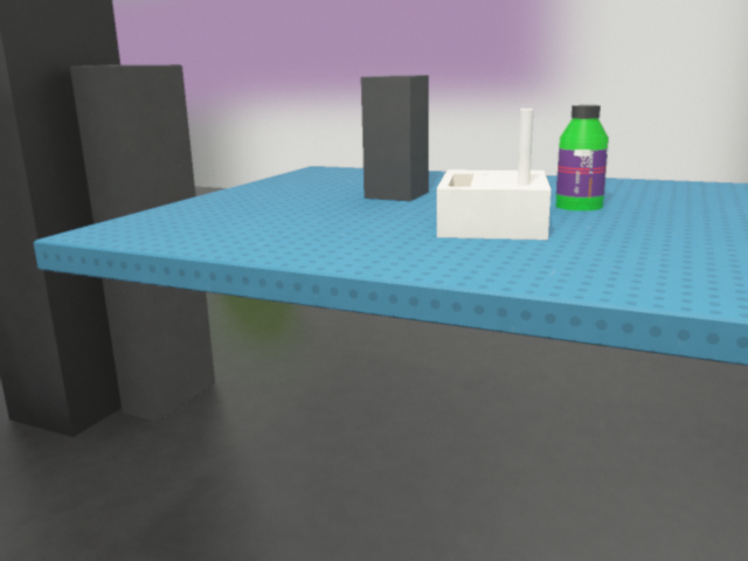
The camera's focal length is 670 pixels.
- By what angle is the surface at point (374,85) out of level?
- approximately 90°
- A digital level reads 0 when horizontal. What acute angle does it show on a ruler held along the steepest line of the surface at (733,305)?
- approximately 0°
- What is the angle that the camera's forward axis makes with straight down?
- approximately 73°
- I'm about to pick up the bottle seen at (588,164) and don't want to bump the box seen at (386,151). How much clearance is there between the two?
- approximately 16 centimeters
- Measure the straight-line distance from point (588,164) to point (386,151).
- approximately 23 centimeters
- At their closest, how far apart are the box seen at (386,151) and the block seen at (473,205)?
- approximately 7 centimeters
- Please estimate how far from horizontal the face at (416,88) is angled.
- approximately 90°
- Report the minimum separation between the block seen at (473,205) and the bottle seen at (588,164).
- approximately 3 centimeters
